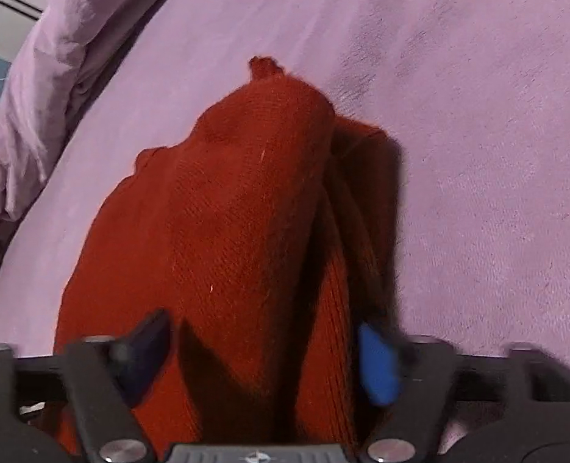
front-most of the spot at pixel (495,27), the spot at pixel (84,437): the spot at pixel (84,437)
far object the spot at pixel (306,0) vs the spot at pixel (62,197): the spot at pixel (62,197)
depth reading for the spot at pixel (434,162): 15.6 centimetres
range to the spot at pixel (347,219): 16.0 centimetres
depth reading for the spot at pixel (275,422): 12.3 centimetres
